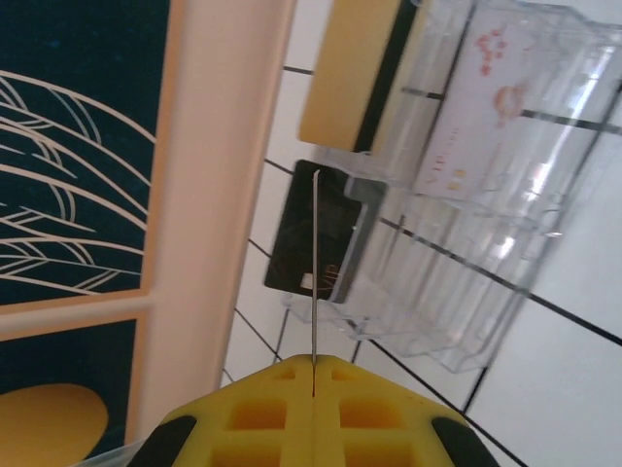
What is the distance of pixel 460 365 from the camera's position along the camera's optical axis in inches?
10.45

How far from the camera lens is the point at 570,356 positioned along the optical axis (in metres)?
0.215

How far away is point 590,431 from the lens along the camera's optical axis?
0.687 feet

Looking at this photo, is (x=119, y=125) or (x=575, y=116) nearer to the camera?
(x=575, y=116)

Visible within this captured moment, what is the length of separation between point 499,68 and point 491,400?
0.662 feet

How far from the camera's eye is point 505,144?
8.33 inches

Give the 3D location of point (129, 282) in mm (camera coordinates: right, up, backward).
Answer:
(-205, -54, -438)

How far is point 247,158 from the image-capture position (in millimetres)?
455

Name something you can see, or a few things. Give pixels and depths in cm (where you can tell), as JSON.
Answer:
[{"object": "thin card", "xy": [316, 272]}, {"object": "tan-gold credit card", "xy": [348, 73], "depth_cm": 19.5}, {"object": "tan back wall", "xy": [209, 175], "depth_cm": 43.9}, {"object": "white flowered card", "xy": [476, 107], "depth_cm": 19.0}, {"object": "black card", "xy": [309, 243]}, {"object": "clear plastic box", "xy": [466, 243]}]

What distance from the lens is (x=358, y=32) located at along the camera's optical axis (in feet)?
0.615

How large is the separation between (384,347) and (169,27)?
0.346 m

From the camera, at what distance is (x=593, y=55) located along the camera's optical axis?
20.1cm

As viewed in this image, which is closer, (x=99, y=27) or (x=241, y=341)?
(x=99, y=27)

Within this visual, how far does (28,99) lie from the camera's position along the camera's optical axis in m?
0.316

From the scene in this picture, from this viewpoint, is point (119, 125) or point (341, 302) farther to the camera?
point (119, 125)

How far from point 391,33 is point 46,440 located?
0.565 meters

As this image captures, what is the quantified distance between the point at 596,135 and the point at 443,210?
9.6 cm

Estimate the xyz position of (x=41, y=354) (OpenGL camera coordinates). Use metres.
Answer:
(-0.290, -0.128, -0.411)
